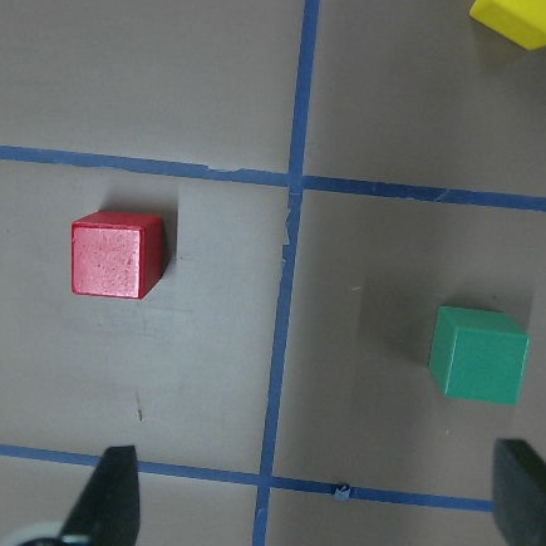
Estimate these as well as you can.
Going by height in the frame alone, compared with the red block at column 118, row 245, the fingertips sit lower.
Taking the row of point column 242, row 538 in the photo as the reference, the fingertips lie above it.
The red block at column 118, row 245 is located 0.243 metres from the end effector's fingertips.
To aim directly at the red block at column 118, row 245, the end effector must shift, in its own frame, up.
